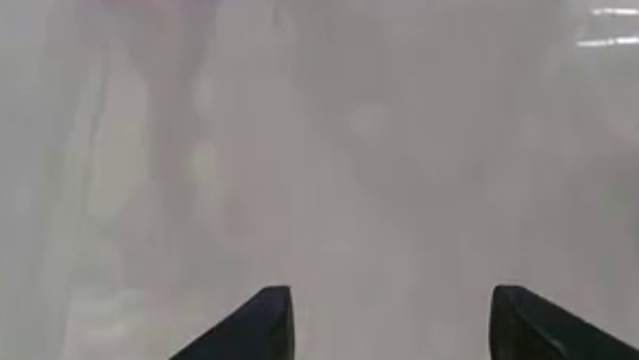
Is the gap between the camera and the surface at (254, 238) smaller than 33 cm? Yes.
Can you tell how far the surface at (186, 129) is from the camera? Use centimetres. 23.4 cm.
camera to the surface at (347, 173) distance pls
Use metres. 0.227 m.
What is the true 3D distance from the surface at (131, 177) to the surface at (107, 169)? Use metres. 0.009 m.
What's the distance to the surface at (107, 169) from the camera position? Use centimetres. 22.1 cm.
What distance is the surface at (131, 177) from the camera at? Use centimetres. 22.0 cm.
